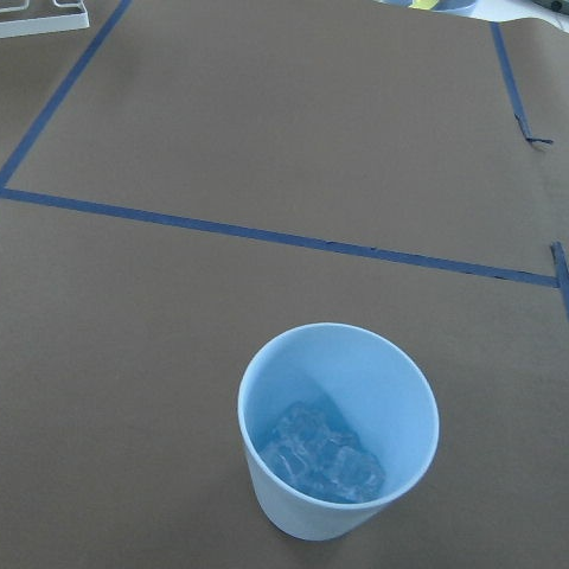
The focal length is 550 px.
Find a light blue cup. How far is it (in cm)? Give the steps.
Location: (298, 513)
Endpoints: (245, 449), (436, 403)
Apparent size = √((436 - 245)² + (449 - 403)²) = 196 px
Actual size ≈ 7.7 cm
Depth = focal length × actual size / apparent size = 550 × 7.7 / 196 = 21.6 cm
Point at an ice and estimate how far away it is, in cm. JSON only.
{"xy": [321, 455], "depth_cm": 25.5}
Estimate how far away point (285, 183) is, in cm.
42.1
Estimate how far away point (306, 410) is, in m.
0.266
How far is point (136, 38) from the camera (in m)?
0.531
